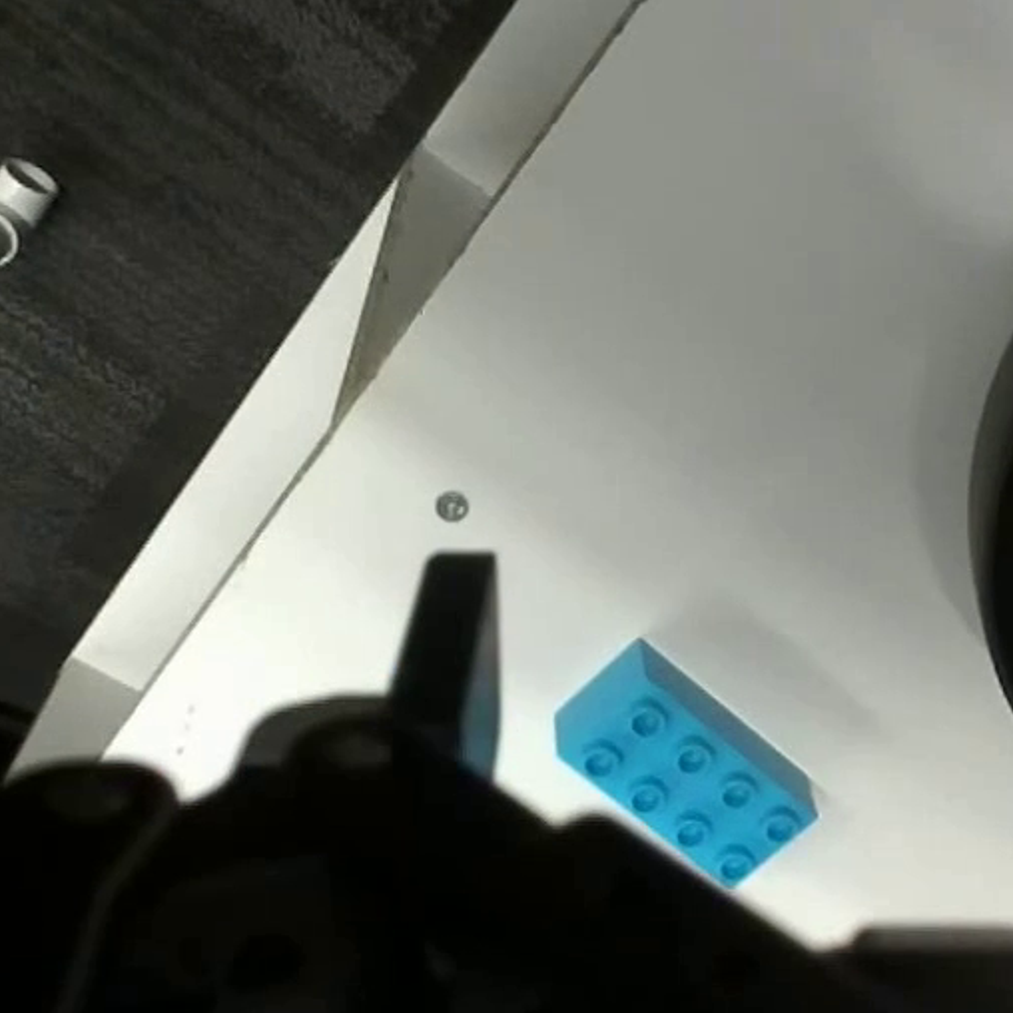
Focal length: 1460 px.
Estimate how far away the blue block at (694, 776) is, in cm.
38.6
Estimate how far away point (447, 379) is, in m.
0.341
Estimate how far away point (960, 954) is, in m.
0.095
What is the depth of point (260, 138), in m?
1.069
